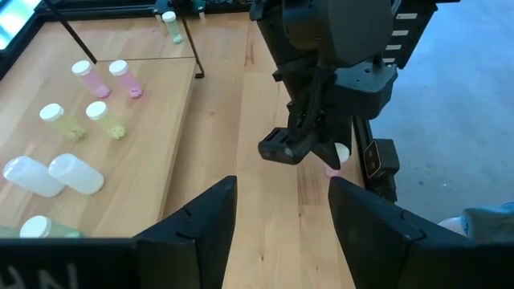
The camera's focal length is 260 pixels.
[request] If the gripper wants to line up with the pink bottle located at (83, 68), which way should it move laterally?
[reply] Left
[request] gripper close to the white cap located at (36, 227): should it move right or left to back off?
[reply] Right
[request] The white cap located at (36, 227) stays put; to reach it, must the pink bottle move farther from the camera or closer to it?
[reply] Closer
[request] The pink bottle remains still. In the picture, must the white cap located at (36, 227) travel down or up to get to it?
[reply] Up
